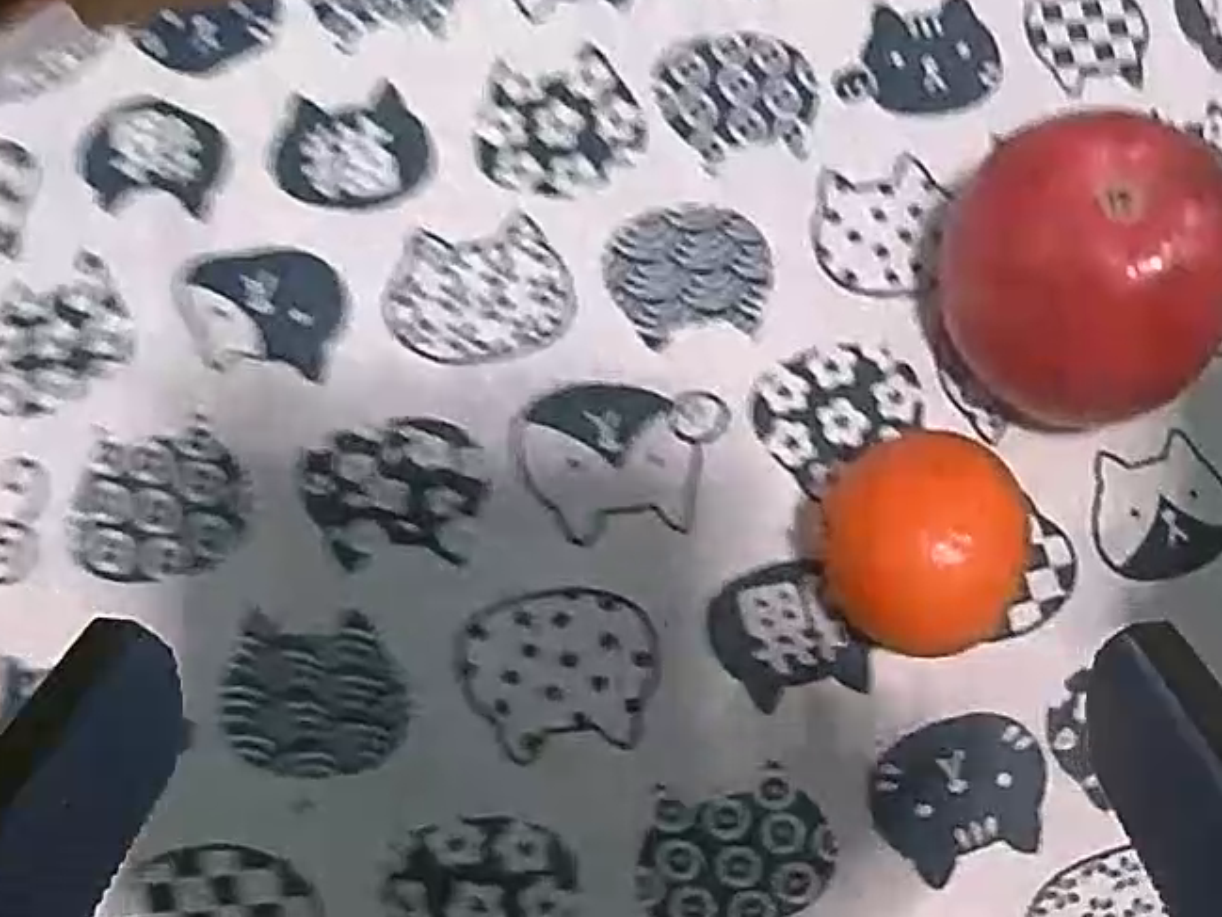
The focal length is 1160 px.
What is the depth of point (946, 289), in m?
0.255
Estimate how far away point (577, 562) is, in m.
0.240
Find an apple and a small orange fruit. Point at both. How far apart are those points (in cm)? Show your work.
Apple: at (1100, 249), depth ≈ 22.4 cm
Small orange fruit: at (921, 522), depth ≈ 21.4 cm
Gap across the image ≈ 6.7 cm
Depth gap = 22.4 − 21.4 = 1.0 cm
Distance = √(gap across the image² + depth gap²) = √(6.7² + 1.0²) = 6.8 cm
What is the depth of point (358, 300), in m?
0.261
